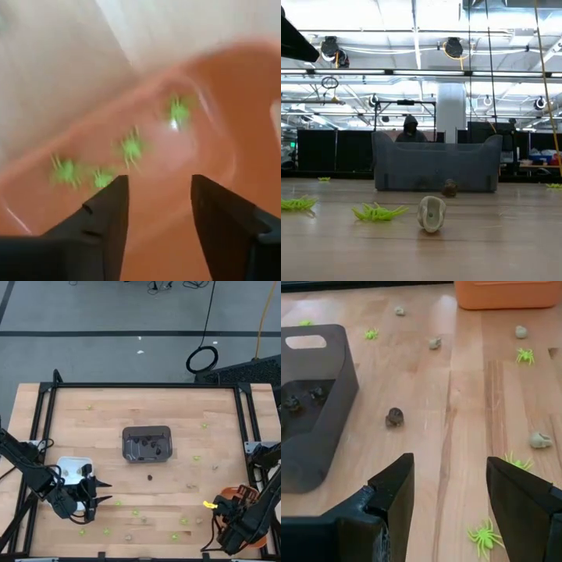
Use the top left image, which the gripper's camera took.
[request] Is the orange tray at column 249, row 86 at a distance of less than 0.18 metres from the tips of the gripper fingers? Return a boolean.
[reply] true
